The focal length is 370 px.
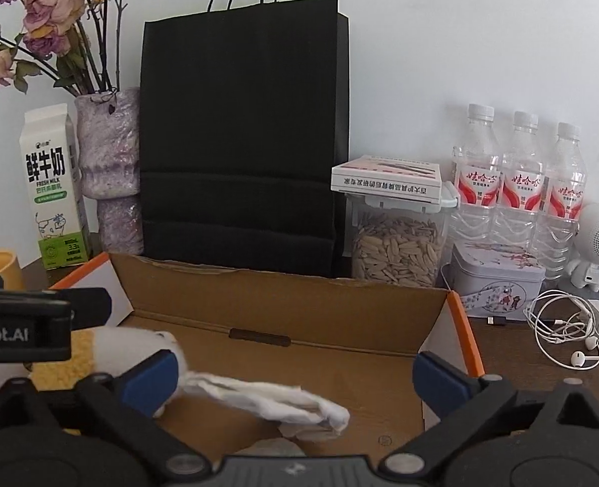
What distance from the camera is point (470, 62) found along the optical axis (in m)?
0.399

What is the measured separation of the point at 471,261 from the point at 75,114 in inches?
20.85

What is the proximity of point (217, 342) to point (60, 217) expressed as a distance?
311mm

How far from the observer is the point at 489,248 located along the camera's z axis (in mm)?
396

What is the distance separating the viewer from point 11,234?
71.9 cm

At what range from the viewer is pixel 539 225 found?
0.405 meters

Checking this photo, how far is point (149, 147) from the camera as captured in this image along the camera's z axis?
0.430 m

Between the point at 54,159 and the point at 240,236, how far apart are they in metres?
0.281

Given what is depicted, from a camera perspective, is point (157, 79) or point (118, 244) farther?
point (118, 244)

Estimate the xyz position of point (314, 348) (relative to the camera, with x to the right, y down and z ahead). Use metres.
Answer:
(0.013, 0.092, 0.320)

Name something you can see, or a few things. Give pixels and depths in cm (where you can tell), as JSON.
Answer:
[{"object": "crumpled white cloth", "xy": [281, 398]}, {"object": "tangled white earphones", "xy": [570, 331], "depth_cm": 32.7}]

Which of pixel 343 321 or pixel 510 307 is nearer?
pixel 343 321

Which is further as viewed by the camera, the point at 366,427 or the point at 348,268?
the point at 348,268

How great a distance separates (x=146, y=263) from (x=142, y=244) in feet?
0.634

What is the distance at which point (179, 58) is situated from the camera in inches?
15.20

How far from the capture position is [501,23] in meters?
0.368

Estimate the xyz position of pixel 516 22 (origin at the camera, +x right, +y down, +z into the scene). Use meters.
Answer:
(0.280, -0.291, 0.361)

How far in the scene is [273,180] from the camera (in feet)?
1.320
